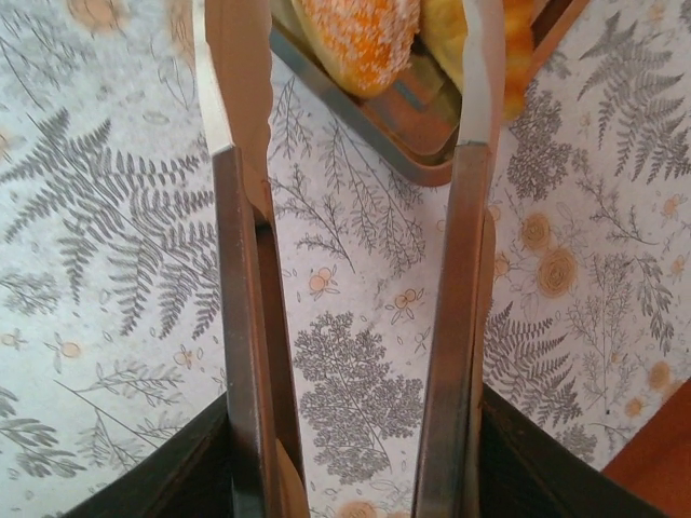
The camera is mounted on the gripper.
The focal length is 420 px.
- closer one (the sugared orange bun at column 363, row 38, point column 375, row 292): the sugared orange bun at column 363, row 38
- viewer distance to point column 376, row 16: 196 millimeters
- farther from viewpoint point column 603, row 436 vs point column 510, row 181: point column 603, row 436
